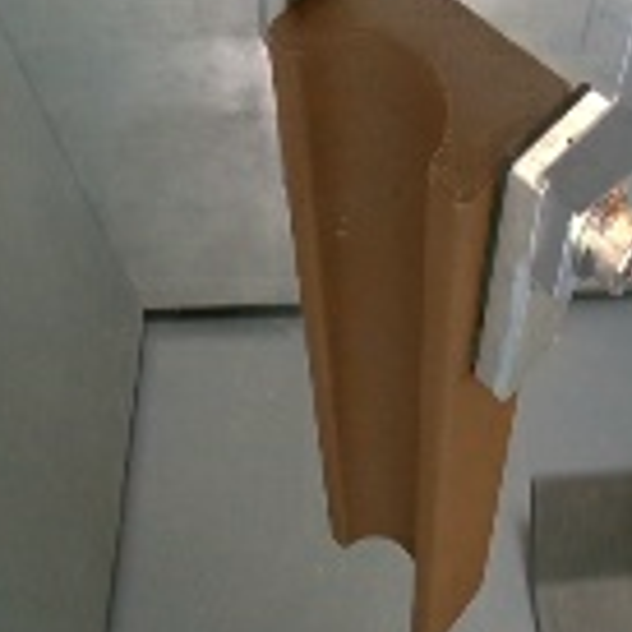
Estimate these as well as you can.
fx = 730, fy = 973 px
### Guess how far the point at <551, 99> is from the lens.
About 4.6 in from the camera.

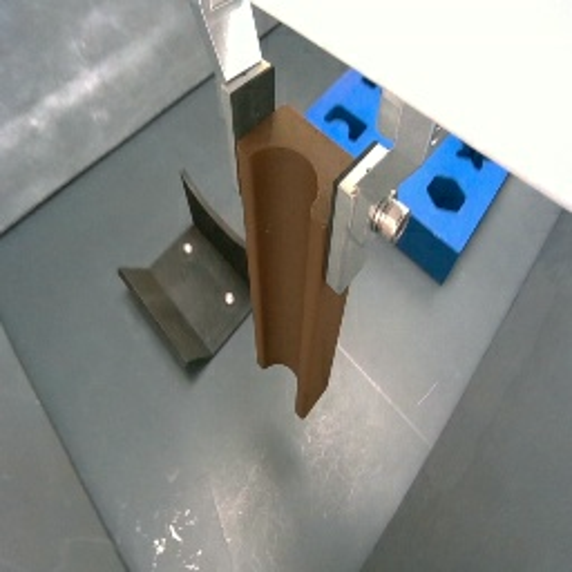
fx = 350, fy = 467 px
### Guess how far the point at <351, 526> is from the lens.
About 12.2 in from the camera.

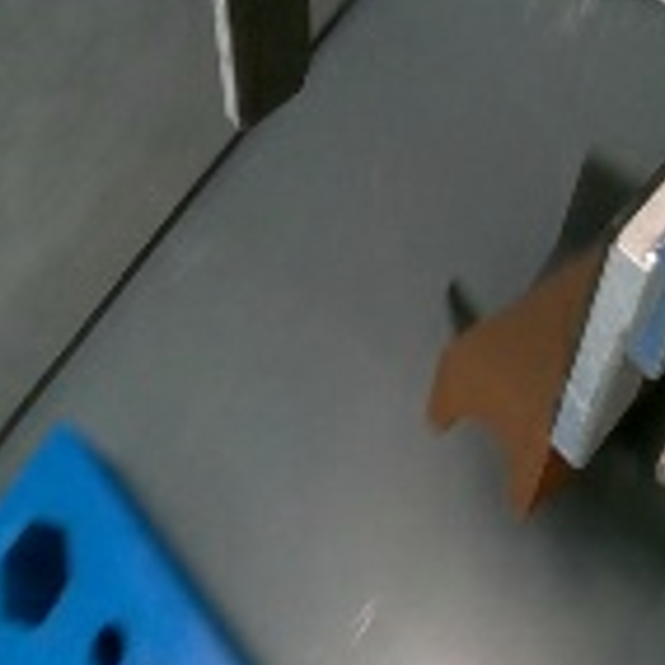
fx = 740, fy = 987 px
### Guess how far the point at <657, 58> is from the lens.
About 16.6 in from the camera.

